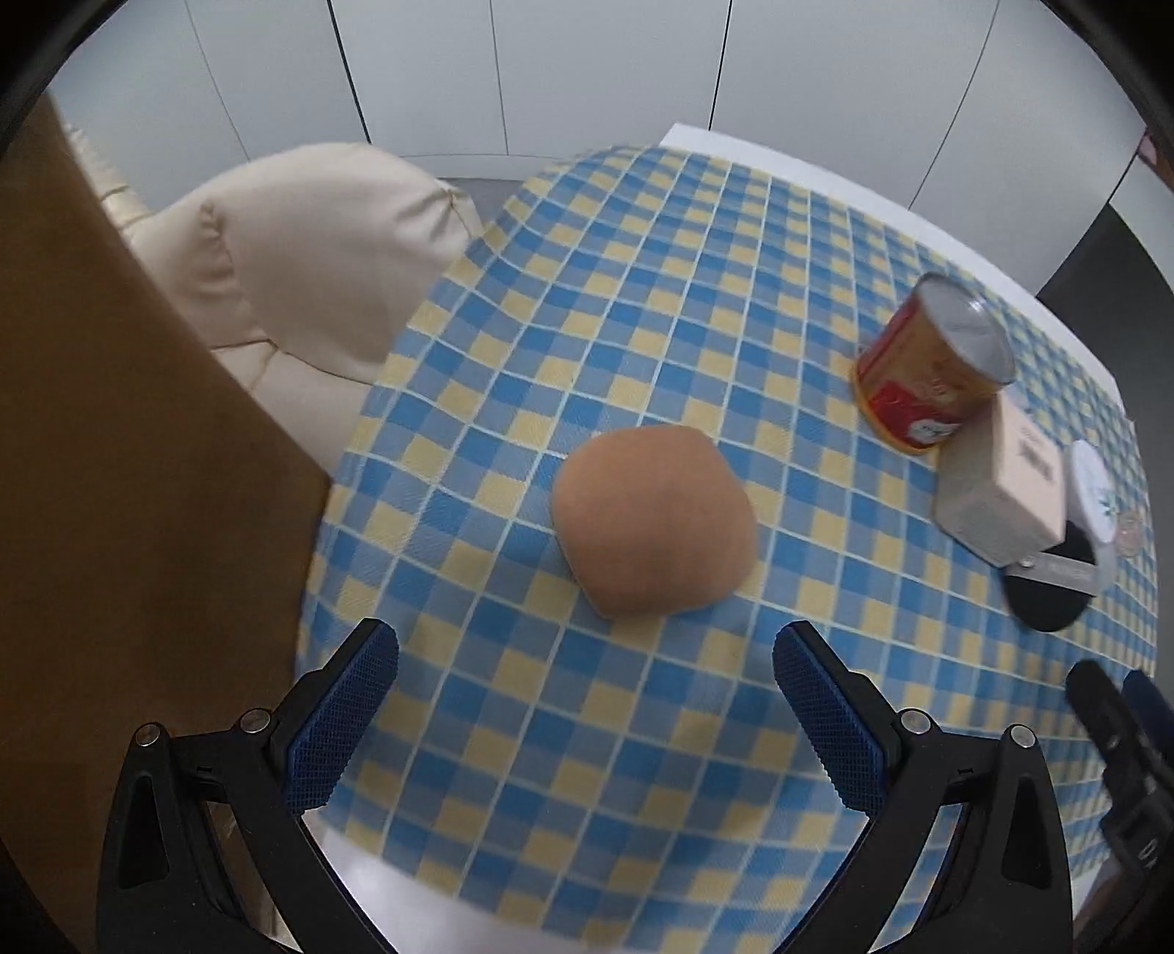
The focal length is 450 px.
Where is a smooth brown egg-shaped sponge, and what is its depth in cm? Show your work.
Pixel: (654, 518)
Endpoints: (558, 540), (748, 500)
Size in the image = sqrt((748 - 558)^2 + (540 - 500)^2) = 194 px
Physical size ≈ 6.0 cm
Distance = focal length * physical size / size in the image = 450 * 6.0 / 194 = 13.9 cm
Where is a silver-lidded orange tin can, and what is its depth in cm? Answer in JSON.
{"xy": [939, 359], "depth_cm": 11.5}
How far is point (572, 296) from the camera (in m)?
0.180
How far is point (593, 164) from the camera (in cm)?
20.9
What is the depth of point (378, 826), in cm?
10.7
